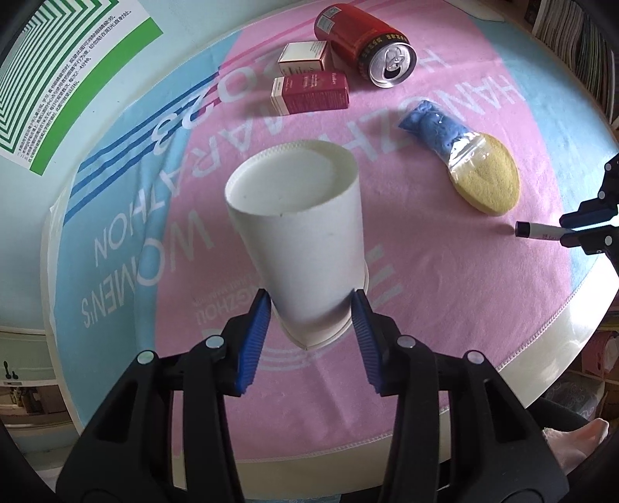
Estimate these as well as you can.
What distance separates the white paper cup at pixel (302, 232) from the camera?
7.4 cm

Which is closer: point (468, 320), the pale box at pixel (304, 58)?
point (468, 320)

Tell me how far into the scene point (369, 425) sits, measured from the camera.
14.0 cm

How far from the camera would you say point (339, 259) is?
8.7 cm

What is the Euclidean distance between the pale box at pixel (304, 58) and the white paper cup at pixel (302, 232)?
19.5 cm

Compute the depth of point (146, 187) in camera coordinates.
23.6 cm

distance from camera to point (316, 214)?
7.1 cm

